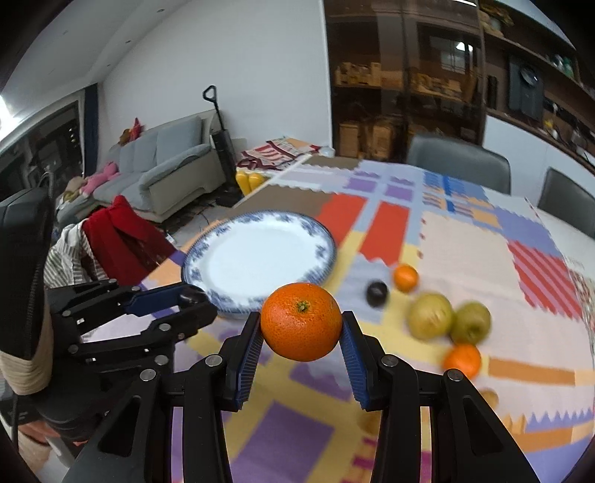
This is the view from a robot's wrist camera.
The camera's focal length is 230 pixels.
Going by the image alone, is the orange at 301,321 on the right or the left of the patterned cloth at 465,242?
left
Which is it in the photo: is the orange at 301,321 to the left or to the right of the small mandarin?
left
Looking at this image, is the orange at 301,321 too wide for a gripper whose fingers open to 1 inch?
yes
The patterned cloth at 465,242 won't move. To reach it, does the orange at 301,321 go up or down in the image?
up
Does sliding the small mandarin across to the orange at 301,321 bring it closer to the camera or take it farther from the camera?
closer
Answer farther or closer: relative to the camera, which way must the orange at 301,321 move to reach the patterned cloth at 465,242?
farther
